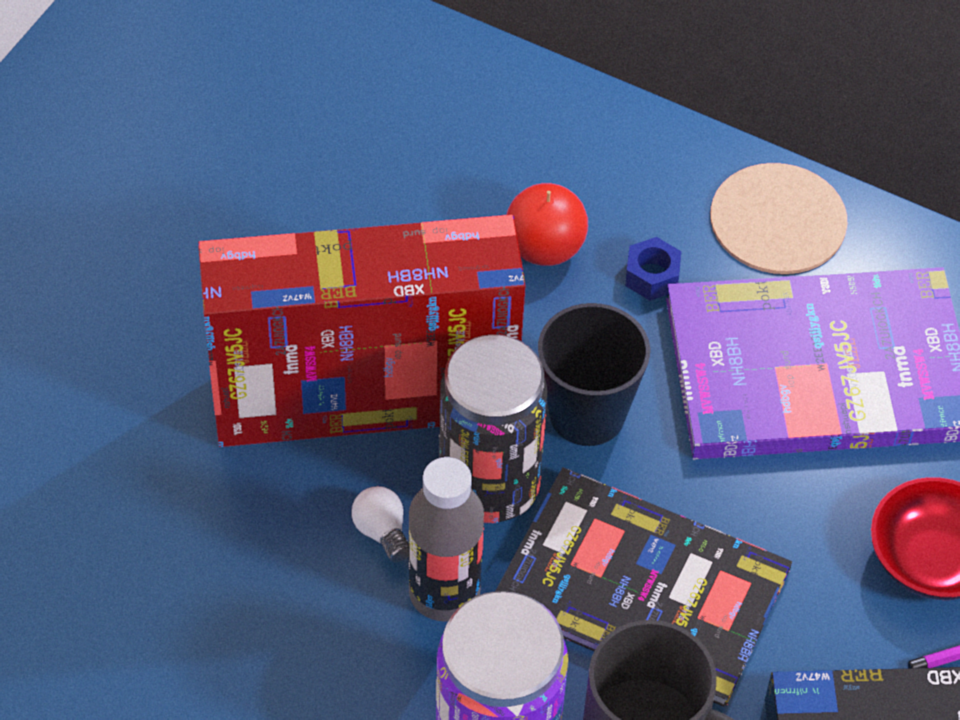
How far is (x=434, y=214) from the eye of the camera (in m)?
1.89

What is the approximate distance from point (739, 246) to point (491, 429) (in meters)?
0.33

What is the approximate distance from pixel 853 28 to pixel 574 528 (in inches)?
23.85

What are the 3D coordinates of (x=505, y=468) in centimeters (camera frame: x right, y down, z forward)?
(1.7, 7.2, 167.8)

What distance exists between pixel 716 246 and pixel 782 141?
0.41 metres

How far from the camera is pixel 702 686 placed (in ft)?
5.32

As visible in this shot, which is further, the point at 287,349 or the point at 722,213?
the point at 722,213

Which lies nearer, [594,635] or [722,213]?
[594,635]

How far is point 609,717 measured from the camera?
157.0cm

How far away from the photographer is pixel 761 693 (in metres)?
1.67

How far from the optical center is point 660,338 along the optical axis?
1.83 meters

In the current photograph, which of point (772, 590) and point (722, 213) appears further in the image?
point (722, 213)

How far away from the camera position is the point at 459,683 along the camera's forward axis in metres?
1.53

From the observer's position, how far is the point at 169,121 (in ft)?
6.36

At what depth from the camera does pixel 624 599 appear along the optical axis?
1695 millimetres

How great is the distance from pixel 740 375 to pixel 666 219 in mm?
162

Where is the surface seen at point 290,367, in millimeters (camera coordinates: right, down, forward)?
(-128, 5, 1701)
